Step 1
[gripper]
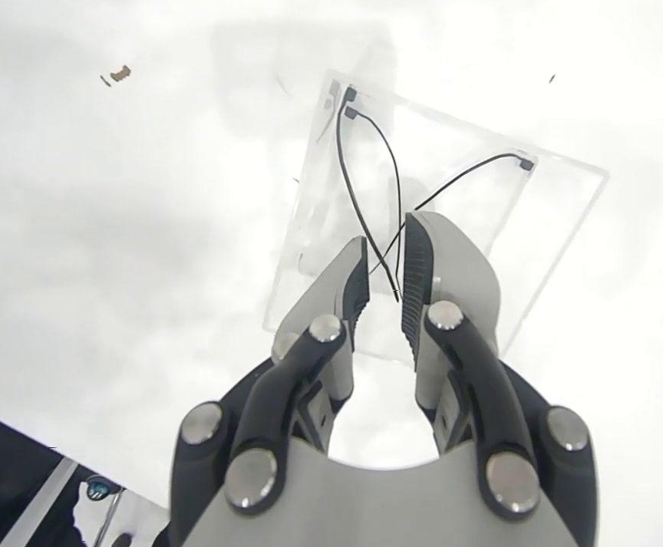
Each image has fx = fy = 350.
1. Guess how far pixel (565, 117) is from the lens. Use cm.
11.9 cm, roughly.
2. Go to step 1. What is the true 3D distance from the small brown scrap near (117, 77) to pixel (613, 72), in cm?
They're about 19.2 cm apart.
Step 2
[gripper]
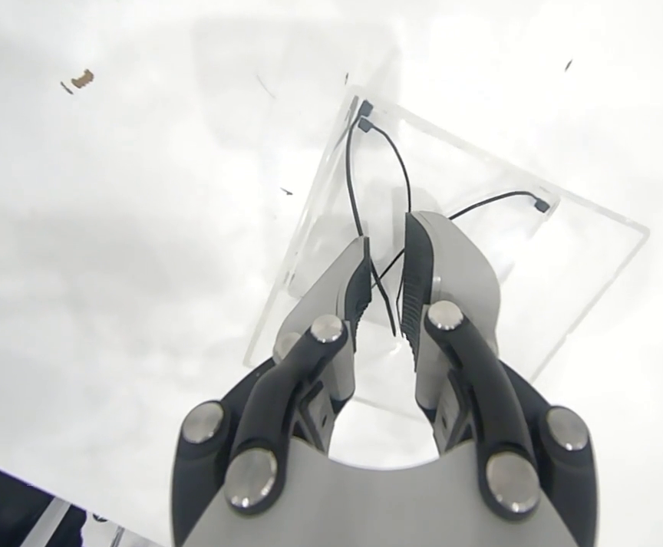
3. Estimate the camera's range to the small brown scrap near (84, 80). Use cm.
It's 12.6 cm away.
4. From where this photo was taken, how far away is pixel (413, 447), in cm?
It's about 19.9 cm away.
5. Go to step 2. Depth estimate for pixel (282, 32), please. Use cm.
Approximately 10.9 cm.
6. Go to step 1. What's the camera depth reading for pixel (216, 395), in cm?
Maybe 22.6 cm.
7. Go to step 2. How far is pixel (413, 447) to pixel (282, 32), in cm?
Roughly 20.9 cm.
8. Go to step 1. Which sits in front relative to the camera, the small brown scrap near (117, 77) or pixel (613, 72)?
Pixel (613, 72) is closer to the camera.
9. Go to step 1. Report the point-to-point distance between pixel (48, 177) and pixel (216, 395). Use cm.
14.0 cm
